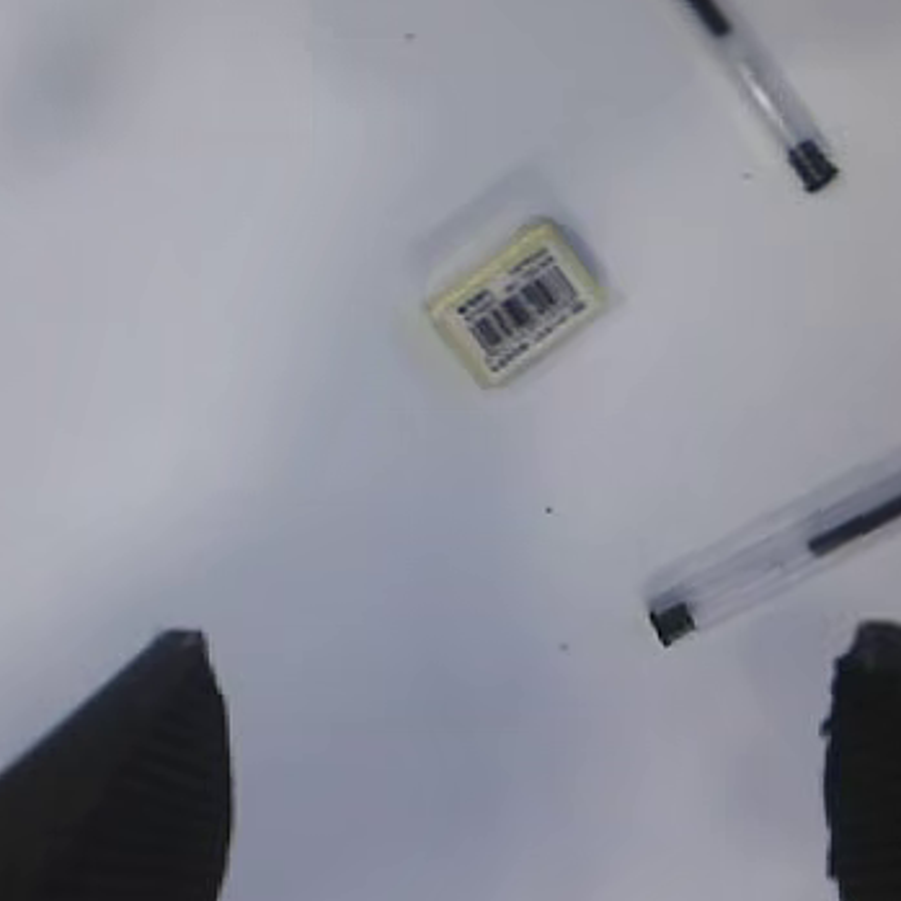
fingertips → the eraser near x=520, y=300: 14.2 centimeters
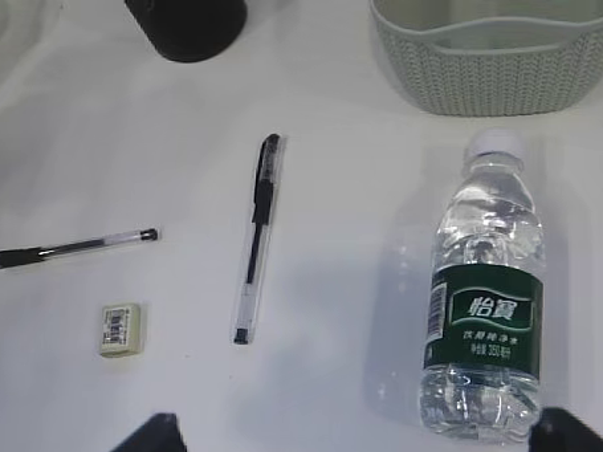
fingertips → the bottle near x=488, y=312: 21.2 centimeters
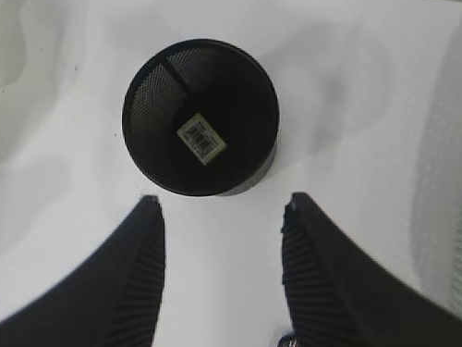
fingertips → the small white barcoded block near x=202, y=140: 20.6 centimeters
